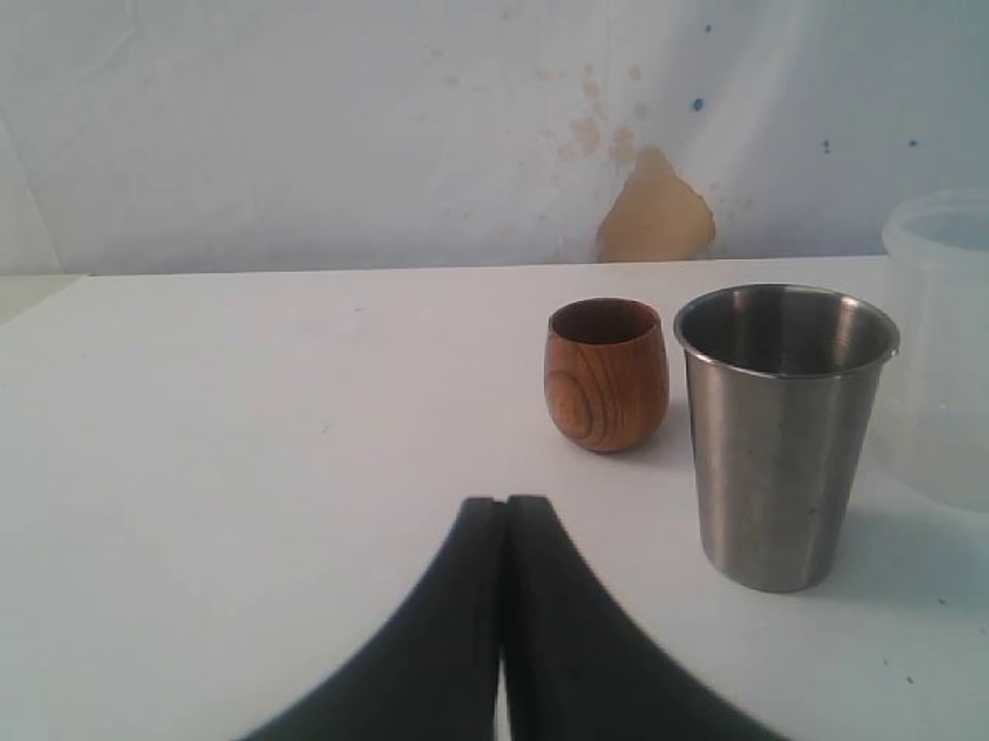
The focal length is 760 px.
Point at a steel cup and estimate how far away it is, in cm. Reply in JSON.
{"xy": [781, 434], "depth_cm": 30.4}
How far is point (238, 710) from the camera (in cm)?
31.8
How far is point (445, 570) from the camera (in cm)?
9.1
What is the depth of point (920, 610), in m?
0.338
